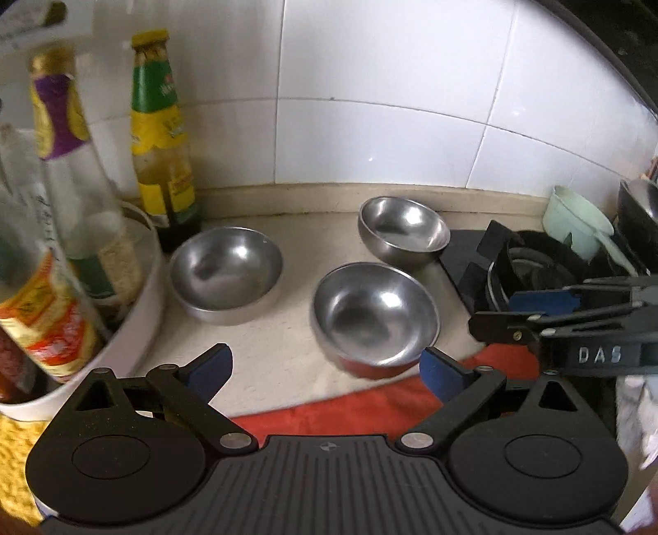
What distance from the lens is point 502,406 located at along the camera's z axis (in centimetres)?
8.3

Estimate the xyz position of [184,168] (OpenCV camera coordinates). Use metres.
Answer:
(-0.155, -0.118, 0.296)

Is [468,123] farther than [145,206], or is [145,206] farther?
[468,123]

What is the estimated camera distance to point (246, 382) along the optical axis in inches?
9.68

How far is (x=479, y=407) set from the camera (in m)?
0.07

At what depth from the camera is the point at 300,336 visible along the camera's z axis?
28.6cm

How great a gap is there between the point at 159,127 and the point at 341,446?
0.31 metres

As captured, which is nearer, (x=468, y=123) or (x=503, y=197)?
(x=468, y=123)

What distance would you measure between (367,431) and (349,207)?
0.32 meters

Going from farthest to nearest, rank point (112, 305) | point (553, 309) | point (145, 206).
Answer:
point (145, 206) → point (112, 305) → point (553, 309)

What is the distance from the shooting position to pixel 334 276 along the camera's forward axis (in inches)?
10.66

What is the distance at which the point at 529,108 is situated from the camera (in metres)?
0.36

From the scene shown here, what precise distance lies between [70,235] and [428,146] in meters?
0.44

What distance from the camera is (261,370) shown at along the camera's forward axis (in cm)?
25.6

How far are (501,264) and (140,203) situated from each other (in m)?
0.47

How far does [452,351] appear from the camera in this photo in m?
0.29

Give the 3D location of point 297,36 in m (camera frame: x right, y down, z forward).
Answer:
(-0.032, -0.271, 0.266)

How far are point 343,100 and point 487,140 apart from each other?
9.55 inches

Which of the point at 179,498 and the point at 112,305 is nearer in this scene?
the point at 179,498

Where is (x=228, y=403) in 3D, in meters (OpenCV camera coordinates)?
(-0.081, 0.106, 0.230)

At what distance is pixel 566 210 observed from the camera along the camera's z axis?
1.279ft

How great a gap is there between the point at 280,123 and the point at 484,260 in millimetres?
333

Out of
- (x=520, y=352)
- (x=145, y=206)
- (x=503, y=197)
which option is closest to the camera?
(x=520, y=352)
